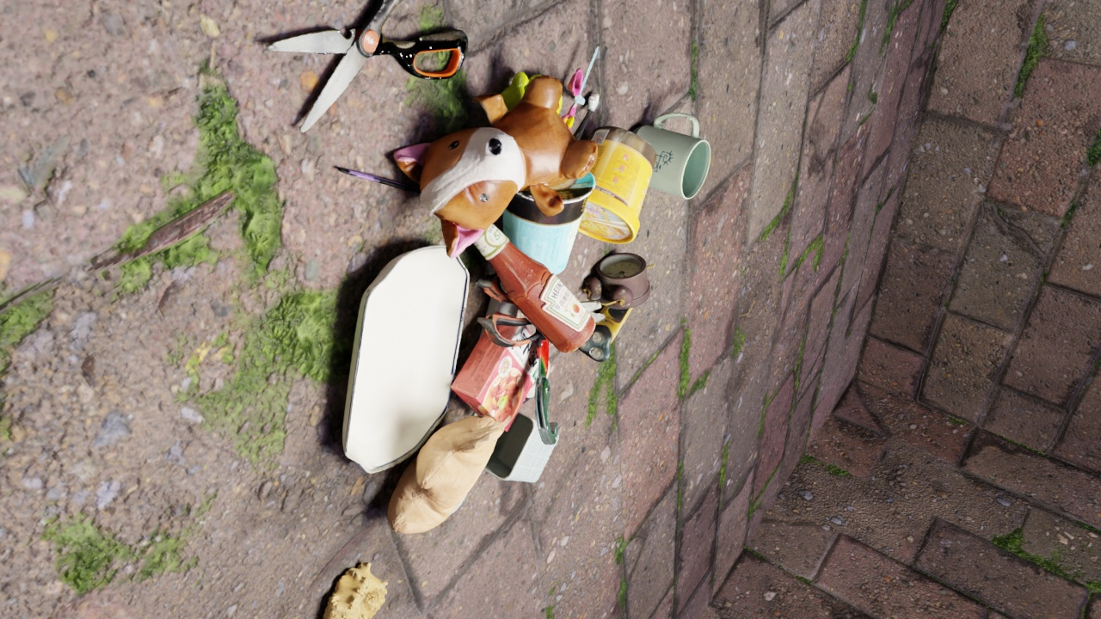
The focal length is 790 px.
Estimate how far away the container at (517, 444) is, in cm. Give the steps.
Endpoints: (534, 419), (503, 480)
Real span ≈ 9.4 cm
Apparent span = √((534 − 503)² + (480 − 419)²) = 68 px
Depth = focal length × real span ÷ apparent span = 790 × 9.4 ÷ 68 = 109.2 cm
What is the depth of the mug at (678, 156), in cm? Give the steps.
Endpoints: (673, 113), (673, 196)
Real span ≈ 11.8 cm
Apparent span = 196 − 113 = 83 px
Depth = focal length × real span ÷ apparent span = 790 × 11.8 ÷ 83 = 112.3 cm
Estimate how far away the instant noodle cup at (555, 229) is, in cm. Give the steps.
Endpoints: (589, 173), (554, 274)
Real span ≈ 12.8 cm
Apparent span = √((589 − 554)² + (274 − 173)²) = 107 px
Depth = focal length × real span ÷ apparent span = 790 × 12.8 ÷ 107 = 94.5 cm
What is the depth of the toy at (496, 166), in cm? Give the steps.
Endpoints: (403, 174), (562, 83)
Real span ≈ 18.5 cm
Apparent span = √((562 − 403)² + (174 − 83)²) = 183 px
Depth = focal length × real span ÷ apparent span = 790 × 18.5 ÷ 183 = 79.9 cm
